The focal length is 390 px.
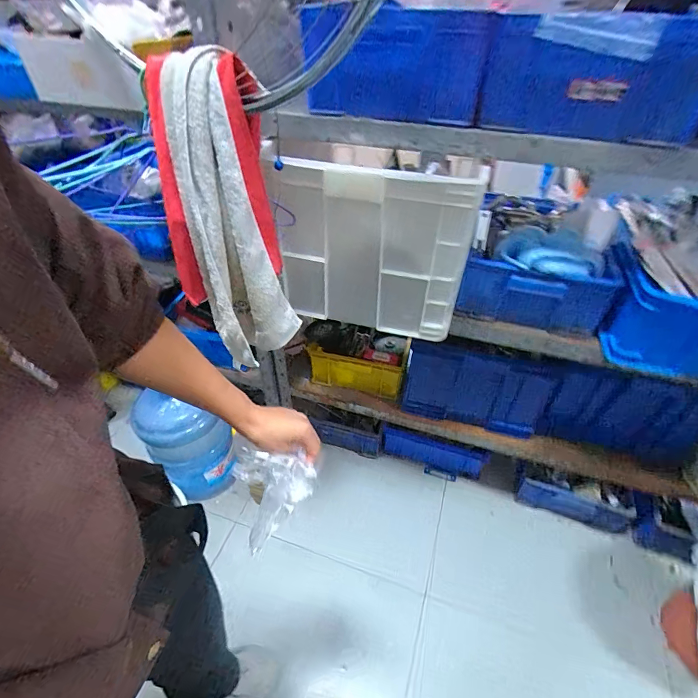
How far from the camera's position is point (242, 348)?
780 millimetres

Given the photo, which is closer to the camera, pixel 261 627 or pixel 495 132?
pixel 495 132

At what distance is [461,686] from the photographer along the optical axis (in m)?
0.939

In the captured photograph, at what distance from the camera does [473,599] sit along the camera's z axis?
1.096 m

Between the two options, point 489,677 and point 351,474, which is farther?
point 351,474

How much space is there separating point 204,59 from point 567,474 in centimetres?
126.9

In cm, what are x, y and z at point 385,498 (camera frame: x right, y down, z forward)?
(12.0, 49.2, 130.0)

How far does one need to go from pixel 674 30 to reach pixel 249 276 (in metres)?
0.688

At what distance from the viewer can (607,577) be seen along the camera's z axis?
1109 mm

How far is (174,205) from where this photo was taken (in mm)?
628

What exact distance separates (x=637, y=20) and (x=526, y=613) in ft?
4.155

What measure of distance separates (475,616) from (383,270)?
0.961 m

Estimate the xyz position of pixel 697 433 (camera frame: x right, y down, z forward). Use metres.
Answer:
(0.818, 0.199, 0.927)

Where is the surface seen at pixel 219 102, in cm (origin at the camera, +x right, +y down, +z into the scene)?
(-18.0, -34.3, 54.8)

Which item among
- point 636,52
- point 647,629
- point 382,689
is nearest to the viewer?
point 636,52

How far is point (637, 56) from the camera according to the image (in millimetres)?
538

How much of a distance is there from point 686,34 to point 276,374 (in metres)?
1.084

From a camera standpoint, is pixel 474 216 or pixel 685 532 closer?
pixel 474 216

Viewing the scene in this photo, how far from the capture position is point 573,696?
0.924 m

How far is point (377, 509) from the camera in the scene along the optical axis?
1271 mm

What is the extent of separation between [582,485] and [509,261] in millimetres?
753

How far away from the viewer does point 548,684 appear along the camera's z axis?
0.939m

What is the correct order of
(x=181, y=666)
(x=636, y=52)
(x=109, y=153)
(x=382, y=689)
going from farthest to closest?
(x=382, y=689) → (x=181, y=666) → (x=109, y=153) → (x=636, y=52)
